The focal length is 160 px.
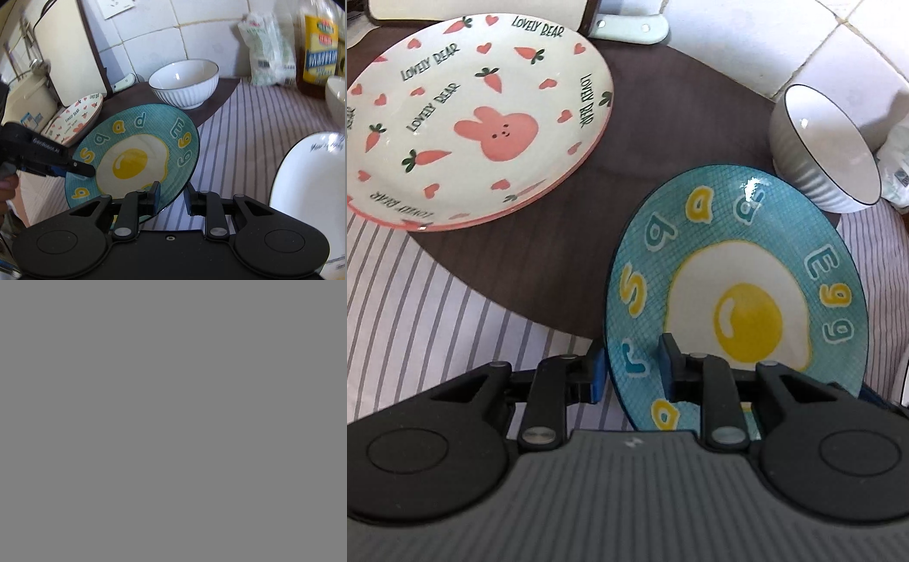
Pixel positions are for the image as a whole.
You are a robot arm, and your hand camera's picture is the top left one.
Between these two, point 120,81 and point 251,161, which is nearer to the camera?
point 251,161

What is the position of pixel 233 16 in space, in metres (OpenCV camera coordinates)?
(0.117, -0.239, 0.227)

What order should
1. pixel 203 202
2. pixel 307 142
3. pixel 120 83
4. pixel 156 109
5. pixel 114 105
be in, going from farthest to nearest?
pixel 120 83
pixel 114 105
pixel 156 109
pixel 307 142
pixel 203 202

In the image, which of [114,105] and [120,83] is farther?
[120,83]

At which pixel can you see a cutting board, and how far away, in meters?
[70,48], 0.325 meters

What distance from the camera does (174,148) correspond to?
0.620 ft

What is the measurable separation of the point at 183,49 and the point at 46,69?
463 millimetres

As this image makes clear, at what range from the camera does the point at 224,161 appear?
0.624 feet

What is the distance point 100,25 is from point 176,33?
0.642 ft

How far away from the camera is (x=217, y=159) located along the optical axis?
7.69 inches

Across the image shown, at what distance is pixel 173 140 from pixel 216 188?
76 millimetres

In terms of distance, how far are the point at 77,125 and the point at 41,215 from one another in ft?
0.746

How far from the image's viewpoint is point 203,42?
0.293m

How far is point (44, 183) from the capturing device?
0.260 metres

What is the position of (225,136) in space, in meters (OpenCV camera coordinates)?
(0.073, -0.005, 0.215)

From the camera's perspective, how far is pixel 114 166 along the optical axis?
203 millimetres

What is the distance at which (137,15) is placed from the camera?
0.273 m

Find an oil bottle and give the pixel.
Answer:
(319,46)

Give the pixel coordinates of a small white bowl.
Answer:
[335, 94]

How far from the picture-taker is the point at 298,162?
13.4 cm

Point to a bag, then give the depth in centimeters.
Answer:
[269,48], 21.8 centimeters
